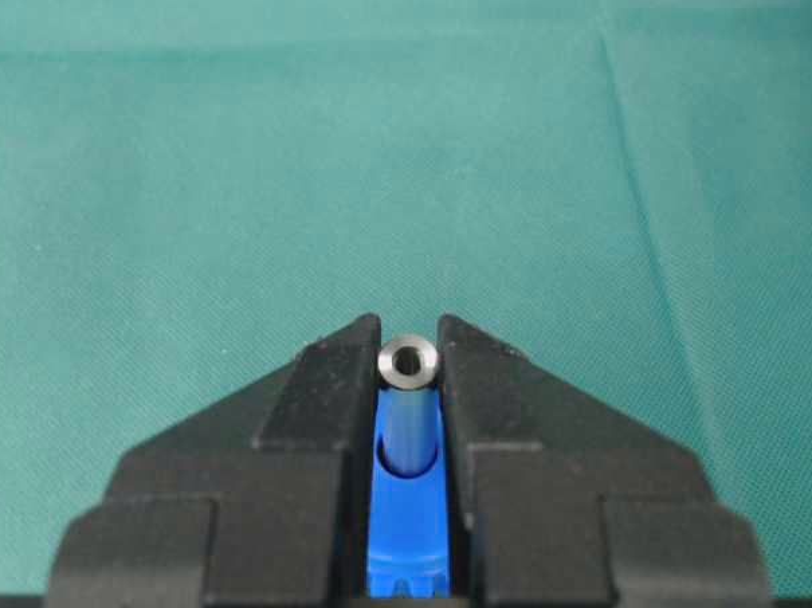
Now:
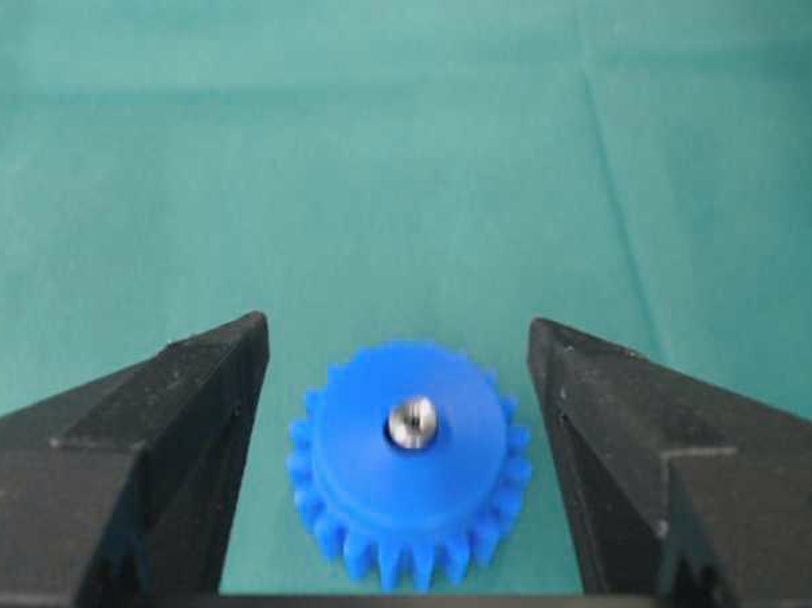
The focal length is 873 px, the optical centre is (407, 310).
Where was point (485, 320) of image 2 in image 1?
[490, 314]
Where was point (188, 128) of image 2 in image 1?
[167, 94]
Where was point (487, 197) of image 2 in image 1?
[494, 176]
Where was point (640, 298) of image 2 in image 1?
[659, 291]
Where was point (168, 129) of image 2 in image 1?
[145, 95]
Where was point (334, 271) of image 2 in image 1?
[327, 258]
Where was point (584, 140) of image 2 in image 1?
[601, 111]
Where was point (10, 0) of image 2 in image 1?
out of view
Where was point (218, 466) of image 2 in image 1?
on the gripper
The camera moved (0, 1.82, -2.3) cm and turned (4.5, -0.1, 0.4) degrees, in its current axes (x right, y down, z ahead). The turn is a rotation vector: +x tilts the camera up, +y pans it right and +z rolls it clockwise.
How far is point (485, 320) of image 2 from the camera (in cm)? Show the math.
In image 1: (490, 314)
Lens distortion: small
With the camera's turn undone = (490, 314) rotated by (-4.5, 0.1, -0.4) degrees = (492, 382)
Parallax in y = 382 - 320 = 62 px
Pixels from centre = 382 - 310 = 72 px
Depth = (focal length * move down - pixels from centre * move ahead) / parallax = (873 * 1.82 - 72 * (-2.3)) / 62 = (1588.86 - (-165.6)) / 62 = 1754.46 / 62 = 28.3 cm
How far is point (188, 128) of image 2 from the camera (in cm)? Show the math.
In image 1: (167, 94)
Lens distortion: small
With the camera's turn undone = (167, 94) rotated by (-4.5, 0.1, -0.4) degrees = (171, 167)
Parallax in y = 167 - 128 = 39 px
Pixels from centre = 167 - 310 = -143 px
Depth = (focal length * move down - pixels from centre * move ahead) / parallax = (873 * 1.82 - (-143) * (-2.3)) / 39 = (1588.86 - 328.9) / 39 = 1259.96 / 39 = 32.3 cm
